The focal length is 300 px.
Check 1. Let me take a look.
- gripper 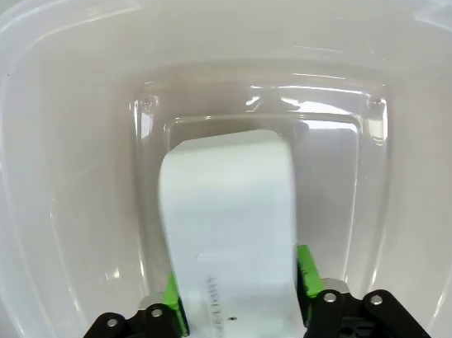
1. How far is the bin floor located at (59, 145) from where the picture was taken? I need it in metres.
0.174 m
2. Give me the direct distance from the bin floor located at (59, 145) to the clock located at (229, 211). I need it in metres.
0.136 m
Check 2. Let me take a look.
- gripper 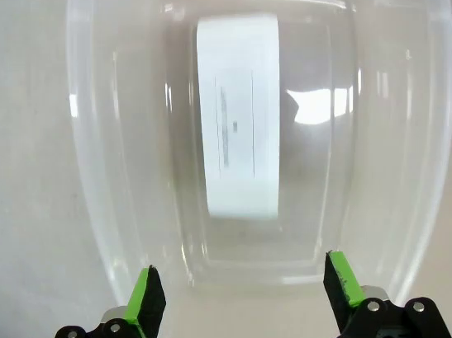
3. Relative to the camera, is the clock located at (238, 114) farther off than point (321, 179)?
no
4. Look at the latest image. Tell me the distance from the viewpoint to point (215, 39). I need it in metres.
0.162 m
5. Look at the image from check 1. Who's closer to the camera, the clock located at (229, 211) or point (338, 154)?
the clock located at (229, 211)
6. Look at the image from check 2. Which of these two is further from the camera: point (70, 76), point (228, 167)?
point (70, 76)
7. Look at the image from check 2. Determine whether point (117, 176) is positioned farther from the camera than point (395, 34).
yes
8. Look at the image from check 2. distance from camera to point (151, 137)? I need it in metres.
0.257 m
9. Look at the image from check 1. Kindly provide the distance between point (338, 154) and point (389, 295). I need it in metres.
0.094 m
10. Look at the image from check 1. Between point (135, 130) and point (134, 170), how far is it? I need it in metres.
0.025 m
